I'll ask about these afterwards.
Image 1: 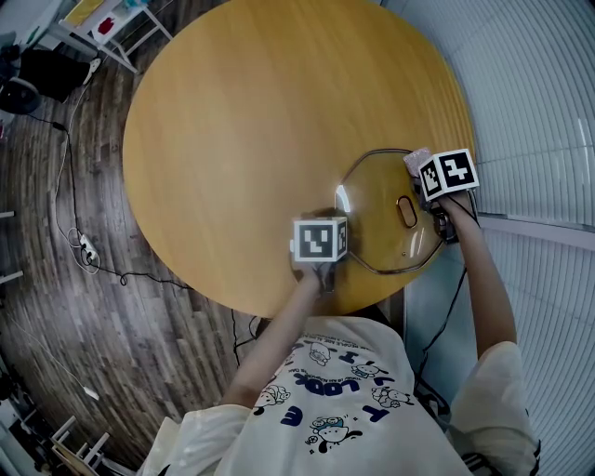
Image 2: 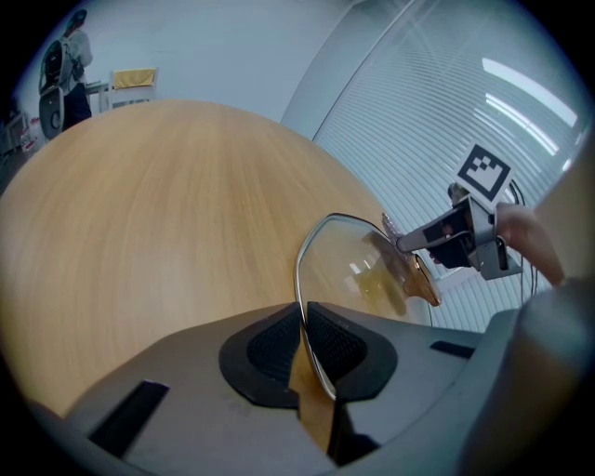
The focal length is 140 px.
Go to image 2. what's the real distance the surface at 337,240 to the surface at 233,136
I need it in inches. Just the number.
12.3
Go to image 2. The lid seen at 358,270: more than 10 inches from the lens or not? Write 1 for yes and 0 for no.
0
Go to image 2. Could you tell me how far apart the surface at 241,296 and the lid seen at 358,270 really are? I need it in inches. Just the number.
5.8
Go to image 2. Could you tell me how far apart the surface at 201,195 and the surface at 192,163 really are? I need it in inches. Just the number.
2.8
